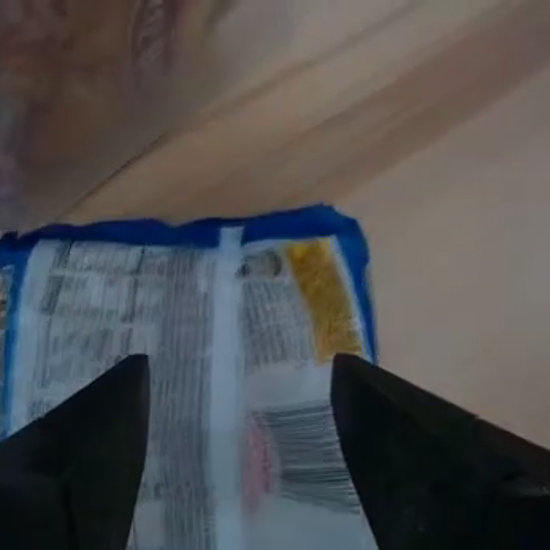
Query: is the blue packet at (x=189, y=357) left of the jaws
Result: Yep.
